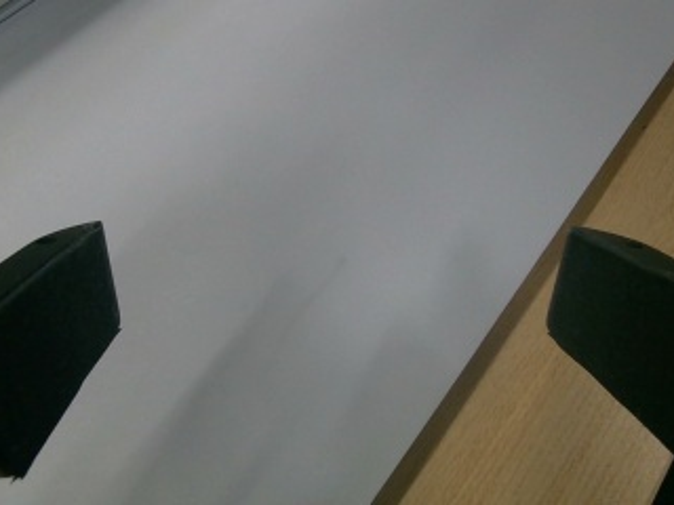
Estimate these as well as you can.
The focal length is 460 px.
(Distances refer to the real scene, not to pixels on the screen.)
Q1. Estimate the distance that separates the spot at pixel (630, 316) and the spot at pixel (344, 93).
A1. roughly 12.8 cm

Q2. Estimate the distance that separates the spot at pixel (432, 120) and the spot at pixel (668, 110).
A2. roughly 9.4 cm

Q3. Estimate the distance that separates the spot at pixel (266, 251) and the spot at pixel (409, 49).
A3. roughly 10.4 cm

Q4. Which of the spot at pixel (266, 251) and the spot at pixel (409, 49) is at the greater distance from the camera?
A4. the spot at pixel (409, 49)

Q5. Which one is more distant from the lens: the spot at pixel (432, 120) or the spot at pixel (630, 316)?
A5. the spot at pixel (432, 120)

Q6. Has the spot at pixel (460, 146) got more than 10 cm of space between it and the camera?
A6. yes

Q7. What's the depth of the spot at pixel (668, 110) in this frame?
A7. roughly 18.3 cm

